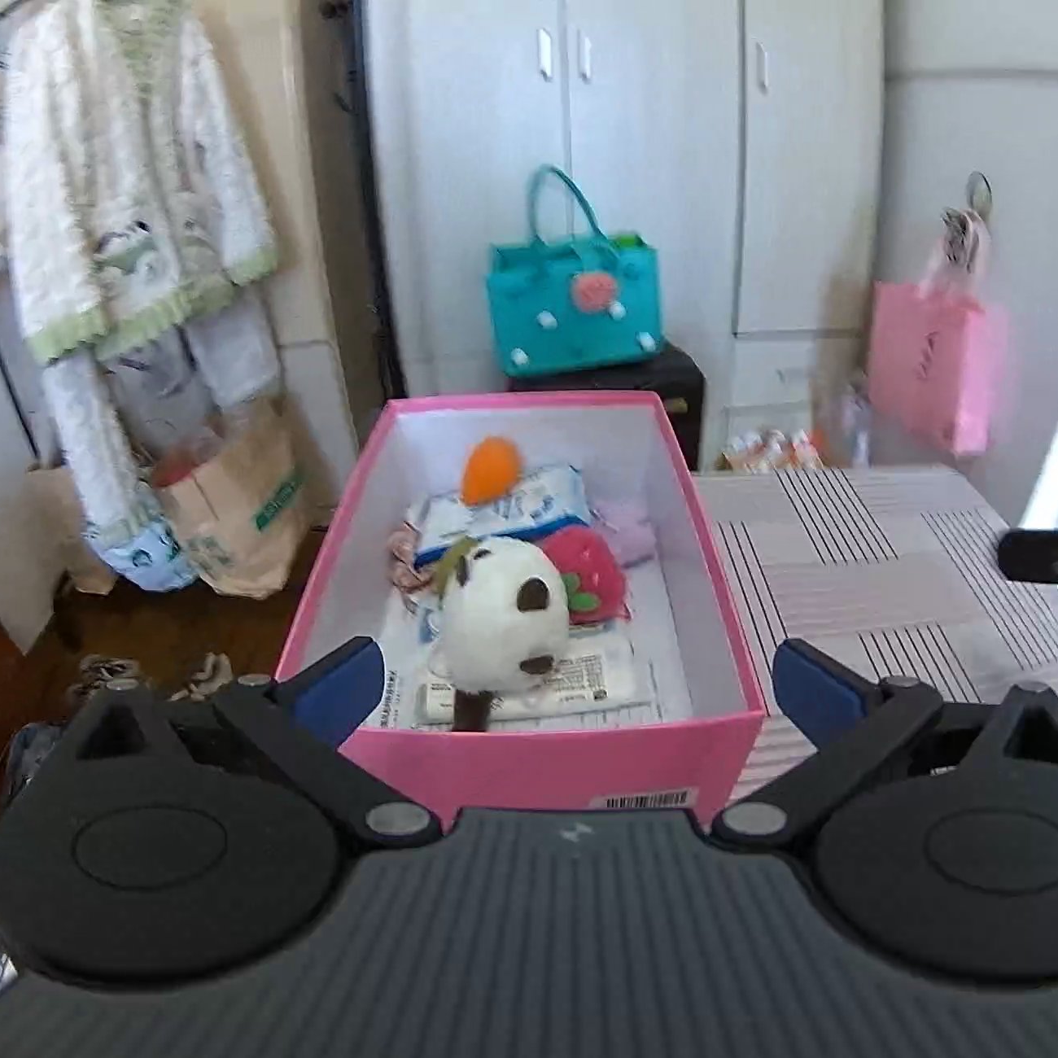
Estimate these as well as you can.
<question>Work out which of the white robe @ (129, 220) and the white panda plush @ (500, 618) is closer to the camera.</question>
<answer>the white panda plush</answer>
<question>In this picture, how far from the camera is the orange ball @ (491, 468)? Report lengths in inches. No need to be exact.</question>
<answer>18 inches</answer>
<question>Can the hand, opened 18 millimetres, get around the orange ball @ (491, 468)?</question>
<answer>no</answer>
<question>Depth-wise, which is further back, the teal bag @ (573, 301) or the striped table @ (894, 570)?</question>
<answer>the teal bag</answer>
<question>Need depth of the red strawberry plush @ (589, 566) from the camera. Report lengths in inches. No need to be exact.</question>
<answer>14 inches</answer>
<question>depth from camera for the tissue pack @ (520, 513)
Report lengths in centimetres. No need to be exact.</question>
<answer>43 centimetres</answer>
